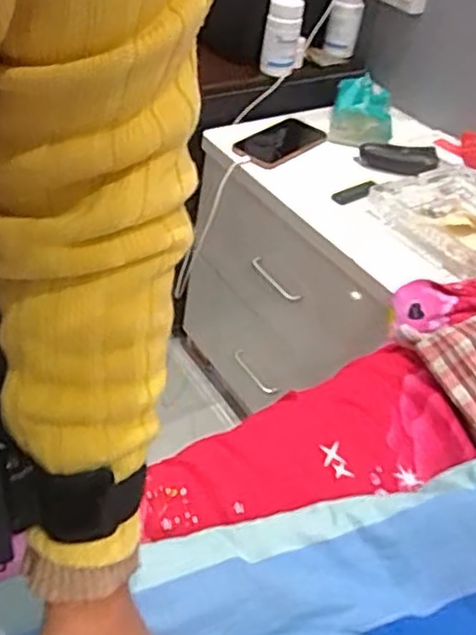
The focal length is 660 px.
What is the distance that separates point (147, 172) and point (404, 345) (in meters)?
0.498

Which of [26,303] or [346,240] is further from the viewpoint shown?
[346,240]

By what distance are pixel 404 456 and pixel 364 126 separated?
22.60 inches

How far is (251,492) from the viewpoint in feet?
1.856

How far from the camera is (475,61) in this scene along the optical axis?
1.043m

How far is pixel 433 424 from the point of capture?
65.3cm

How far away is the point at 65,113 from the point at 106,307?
88mm

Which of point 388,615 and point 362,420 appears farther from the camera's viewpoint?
point 362,420

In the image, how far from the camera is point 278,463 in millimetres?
597

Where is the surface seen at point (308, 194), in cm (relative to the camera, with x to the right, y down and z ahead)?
(11.0, -19.6, 104.9)

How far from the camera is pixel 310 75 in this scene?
108.5cm

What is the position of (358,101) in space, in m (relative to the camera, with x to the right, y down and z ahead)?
(0.187, -0.341, 1.040)

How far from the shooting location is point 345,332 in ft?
2.854

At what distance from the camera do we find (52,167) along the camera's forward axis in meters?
0.253

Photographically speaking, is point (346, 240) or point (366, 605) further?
point (346, 240)

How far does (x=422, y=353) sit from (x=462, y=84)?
585mm

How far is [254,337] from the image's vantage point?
104.4 cm

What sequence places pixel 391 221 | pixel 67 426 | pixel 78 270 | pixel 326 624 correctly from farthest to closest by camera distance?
pixel 391 221
pixel 326 624
pixel 67 426
pixel 78 270

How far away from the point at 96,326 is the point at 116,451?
0.065 meters

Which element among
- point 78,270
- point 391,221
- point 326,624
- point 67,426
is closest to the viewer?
point 78,270

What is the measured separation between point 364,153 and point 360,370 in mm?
422

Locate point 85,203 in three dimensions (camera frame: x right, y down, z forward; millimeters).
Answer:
(-64, -48, 267)

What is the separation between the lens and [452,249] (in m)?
0.809
